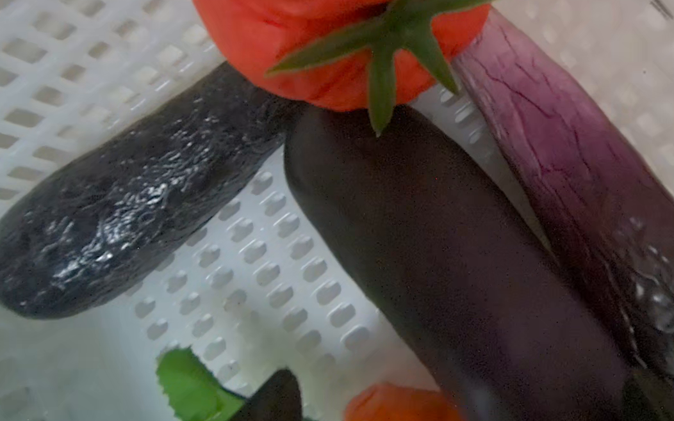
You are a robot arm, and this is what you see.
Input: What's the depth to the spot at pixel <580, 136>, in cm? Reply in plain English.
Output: The spot at pixel <580, 136> has a depth from the camera of 10.6 cm.
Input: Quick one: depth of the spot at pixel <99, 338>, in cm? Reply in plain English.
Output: Looking through the camera, the spot at pixel <99, 338> is about 19.1 cm away.
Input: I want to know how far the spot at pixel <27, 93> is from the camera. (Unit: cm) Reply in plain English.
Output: The distance from the camera to the spot at pixel <27, 93> is 15.1 cm.
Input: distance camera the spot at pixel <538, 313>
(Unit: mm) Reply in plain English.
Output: The z-distance from the camera to the spot at pixel <538, 313> is 99 mm.
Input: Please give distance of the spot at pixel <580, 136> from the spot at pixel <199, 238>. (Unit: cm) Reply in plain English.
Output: The spot at pixel <580, 136> and the spot at pixel <199, 238> sit about 14.3 cm from each other.
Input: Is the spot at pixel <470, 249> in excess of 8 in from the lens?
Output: No
